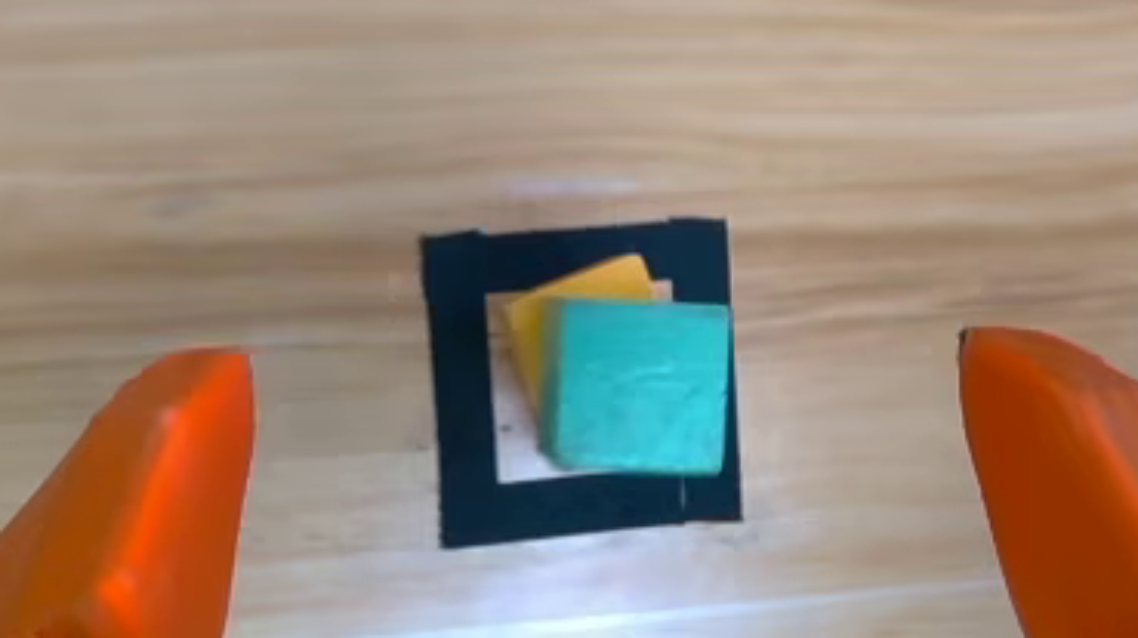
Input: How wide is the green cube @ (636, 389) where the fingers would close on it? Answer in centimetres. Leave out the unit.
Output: 4.2
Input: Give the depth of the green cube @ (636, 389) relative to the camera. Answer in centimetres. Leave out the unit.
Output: 28.5
